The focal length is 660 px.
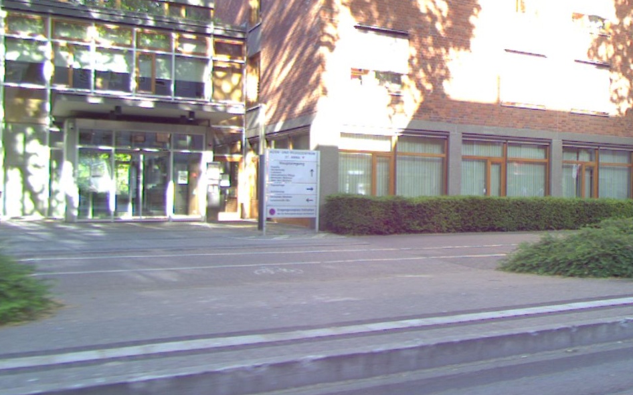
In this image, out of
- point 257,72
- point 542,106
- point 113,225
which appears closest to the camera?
point 113,225

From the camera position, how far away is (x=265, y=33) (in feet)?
79.1

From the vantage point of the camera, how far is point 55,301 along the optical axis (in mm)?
7724

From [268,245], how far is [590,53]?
1582cm

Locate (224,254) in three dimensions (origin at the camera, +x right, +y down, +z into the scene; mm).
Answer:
(-1735, 1066, 13213)

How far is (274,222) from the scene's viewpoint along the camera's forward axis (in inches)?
811

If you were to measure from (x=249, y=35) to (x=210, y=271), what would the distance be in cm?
1657

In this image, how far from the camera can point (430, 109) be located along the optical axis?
835 inches

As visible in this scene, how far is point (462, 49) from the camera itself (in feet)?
70.6

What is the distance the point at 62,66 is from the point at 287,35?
40.6 ft

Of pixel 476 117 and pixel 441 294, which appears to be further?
pixel 476 117

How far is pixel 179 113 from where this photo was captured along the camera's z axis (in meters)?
23.0

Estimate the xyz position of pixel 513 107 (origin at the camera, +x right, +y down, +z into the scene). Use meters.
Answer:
(6.93, -3.04, 22.48)

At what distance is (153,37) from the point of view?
85.7 ft

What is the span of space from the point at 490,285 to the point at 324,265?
4411 mm

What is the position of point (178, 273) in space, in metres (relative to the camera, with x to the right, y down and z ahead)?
(-2.16, 1.16, 11.02)

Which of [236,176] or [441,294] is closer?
[441,294]

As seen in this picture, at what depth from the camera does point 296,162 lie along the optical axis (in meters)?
18.5

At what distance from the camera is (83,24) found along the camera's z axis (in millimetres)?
25142

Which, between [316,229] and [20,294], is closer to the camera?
[20,294]

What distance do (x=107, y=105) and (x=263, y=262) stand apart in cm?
1199

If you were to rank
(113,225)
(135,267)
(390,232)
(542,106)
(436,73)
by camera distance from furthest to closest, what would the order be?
(542,106) > (436,73) > (113,225) > (390,232) > (135,267)

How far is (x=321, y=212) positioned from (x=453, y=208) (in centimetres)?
390
